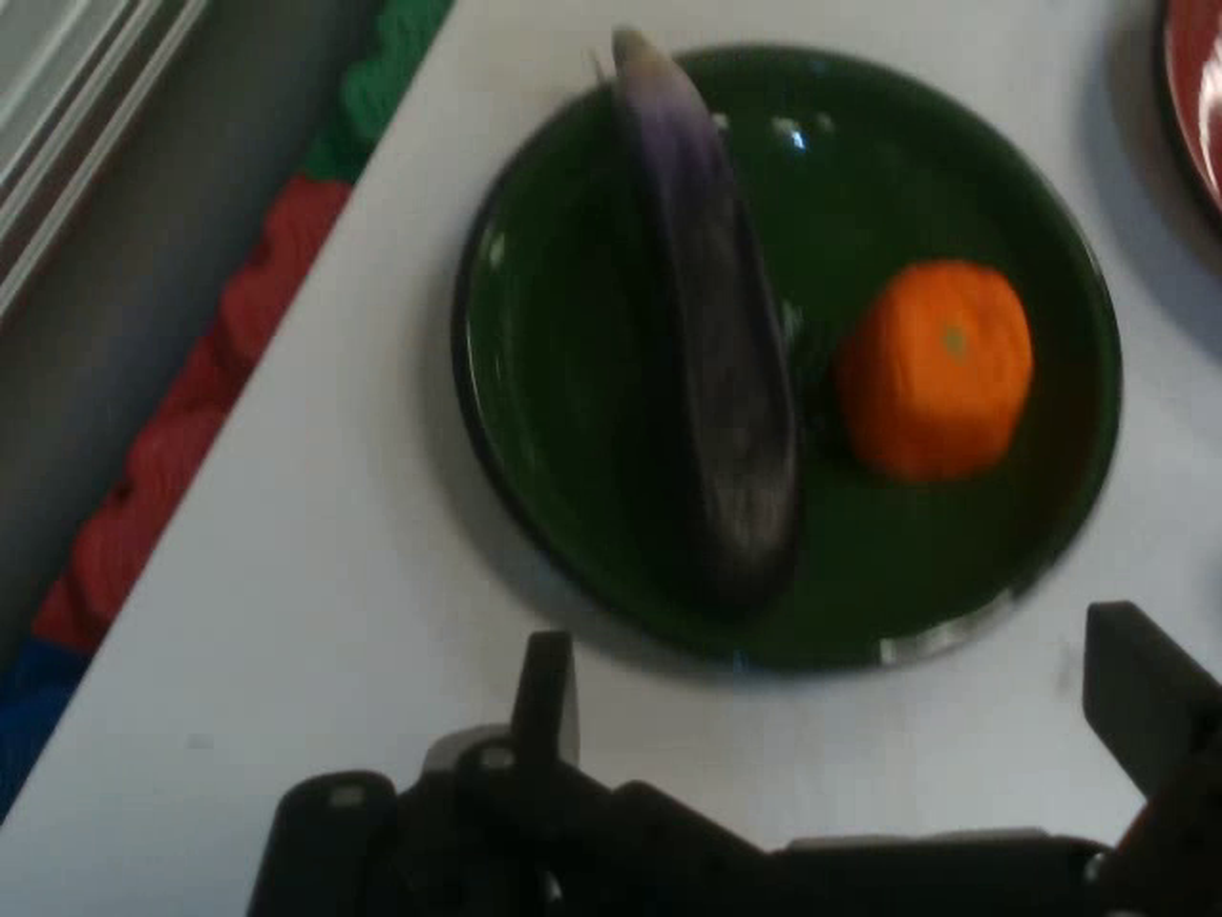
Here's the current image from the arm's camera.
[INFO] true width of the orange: 64mm
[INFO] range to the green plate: 403mm
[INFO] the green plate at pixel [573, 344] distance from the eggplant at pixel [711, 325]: 58mm
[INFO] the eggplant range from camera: 368mm
